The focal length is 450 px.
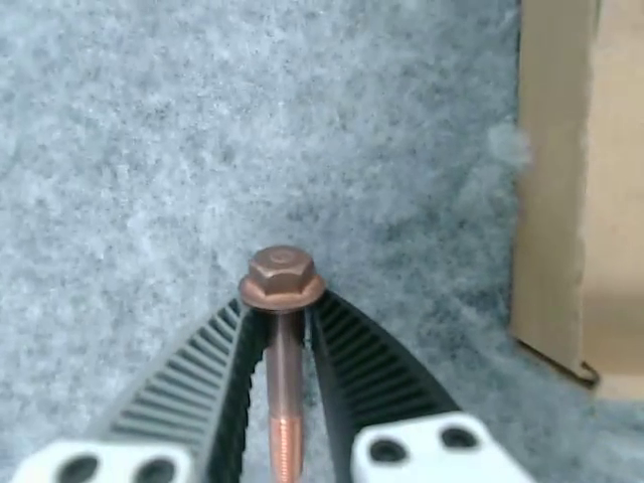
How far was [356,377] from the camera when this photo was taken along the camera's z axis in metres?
0.091

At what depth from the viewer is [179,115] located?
0.474 feet

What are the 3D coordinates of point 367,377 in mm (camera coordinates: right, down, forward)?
(9, 27, 91)

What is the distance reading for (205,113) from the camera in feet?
0.473

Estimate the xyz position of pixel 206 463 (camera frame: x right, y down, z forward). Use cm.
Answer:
(-1.8, 3.5, 7.3)

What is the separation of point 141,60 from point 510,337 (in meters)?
0.145

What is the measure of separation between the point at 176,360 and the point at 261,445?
0.065 metres

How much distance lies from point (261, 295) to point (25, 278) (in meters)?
0.088

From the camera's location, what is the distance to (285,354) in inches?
4.63

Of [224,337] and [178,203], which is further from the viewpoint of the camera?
[178,203]

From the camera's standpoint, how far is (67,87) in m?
0.145

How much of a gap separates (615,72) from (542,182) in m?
0.045

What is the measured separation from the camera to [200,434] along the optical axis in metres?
0.078

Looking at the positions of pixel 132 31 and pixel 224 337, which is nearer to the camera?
pixel 224 337

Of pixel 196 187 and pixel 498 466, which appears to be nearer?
pixel 498 466

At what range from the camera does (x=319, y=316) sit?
110mm

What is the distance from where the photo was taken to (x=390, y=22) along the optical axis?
143 mm
